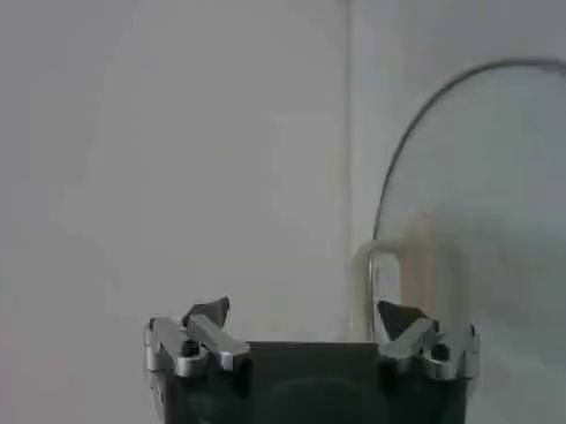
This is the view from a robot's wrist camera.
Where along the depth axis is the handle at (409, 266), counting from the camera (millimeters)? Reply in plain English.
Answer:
The handle at (409, 266) lies at roughly 304 millimeters from the camera.
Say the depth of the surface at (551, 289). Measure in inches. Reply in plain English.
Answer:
The distance between the lens and the surface at (551, 289) is 7.0 inches.
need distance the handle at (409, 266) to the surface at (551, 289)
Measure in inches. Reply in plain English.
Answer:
Going straight from the handle at (409, 266) to the surface at (551, 289) covers 5.1 inches.
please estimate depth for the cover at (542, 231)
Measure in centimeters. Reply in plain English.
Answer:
Along the camera's viewing axis, the cover at (542, 231) is 18.1 centimeters out.
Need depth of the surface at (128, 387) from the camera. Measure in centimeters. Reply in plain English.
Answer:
In this image, the depth of the surface at (128, 387) is roughly 43.2 centimeters.
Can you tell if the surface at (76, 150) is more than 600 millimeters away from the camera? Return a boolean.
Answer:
False
